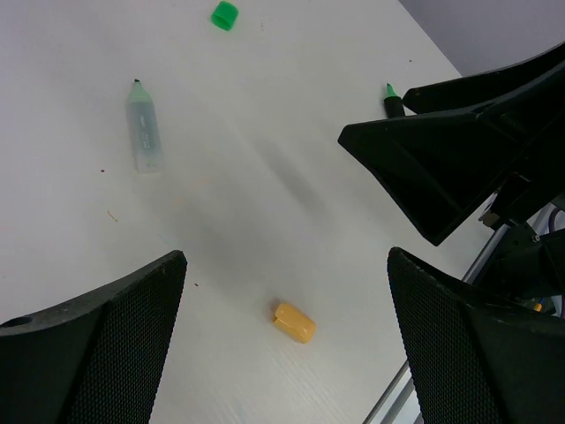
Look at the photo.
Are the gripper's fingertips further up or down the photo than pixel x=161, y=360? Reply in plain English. In the photo, the gripper's fingertips appear further up.
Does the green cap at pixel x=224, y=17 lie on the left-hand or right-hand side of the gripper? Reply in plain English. Left, no doubt.
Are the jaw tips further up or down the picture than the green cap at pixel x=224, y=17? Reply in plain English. In the picture, the jaw tips appear further down.
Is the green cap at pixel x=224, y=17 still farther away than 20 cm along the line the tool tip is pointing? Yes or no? yes
